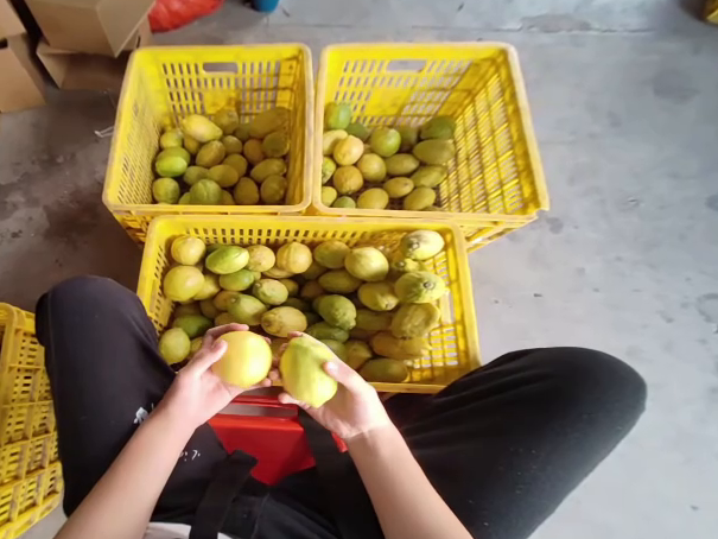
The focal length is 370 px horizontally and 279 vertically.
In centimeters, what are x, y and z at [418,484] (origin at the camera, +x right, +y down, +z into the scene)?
(5.3, 24.6, 33.0)

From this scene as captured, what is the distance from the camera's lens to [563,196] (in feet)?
3.687

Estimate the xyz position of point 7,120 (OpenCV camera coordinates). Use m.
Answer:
(-0.917, -0.559, 0.826)

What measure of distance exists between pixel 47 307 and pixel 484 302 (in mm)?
843

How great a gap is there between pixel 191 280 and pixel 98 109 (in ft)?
2.715

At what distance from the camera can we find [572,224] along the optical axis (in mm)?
1088

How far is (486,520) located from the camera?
0.334 meters

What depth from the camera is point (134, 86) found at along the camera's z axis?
68.1 centimetres

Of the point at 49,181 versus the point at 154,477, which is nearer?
the point at 154,477

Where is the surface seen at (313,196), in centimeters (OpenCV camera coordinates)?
(-7.6, -15.3, 63.6)

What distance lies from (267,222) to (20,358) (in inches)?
19.79

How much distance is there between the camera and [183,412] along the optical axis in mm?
296

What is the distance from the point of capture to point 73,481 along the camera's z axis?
250mm

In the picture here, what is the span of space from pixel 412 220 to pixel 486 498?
0.484 metres

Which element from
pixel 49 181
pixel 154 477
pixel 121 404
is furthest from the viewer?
pixel 49 181

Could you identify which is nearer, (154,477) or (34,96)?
(154,477)

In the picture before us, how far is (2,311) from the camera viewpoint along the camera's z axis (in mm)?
436

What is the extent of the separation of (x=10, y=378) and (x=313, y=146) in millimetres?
701

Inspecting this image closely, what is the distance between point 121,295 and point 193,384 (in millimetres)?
160

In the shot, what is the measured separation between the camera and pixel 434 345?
66.2 centimetres

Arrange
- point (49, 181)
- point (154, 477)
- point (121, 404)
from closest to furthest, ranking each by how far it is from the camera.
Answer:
point (154, 477) → point (121, 404) → point (49, 181)

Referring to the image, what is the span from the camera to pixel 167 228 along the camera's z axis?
587mm
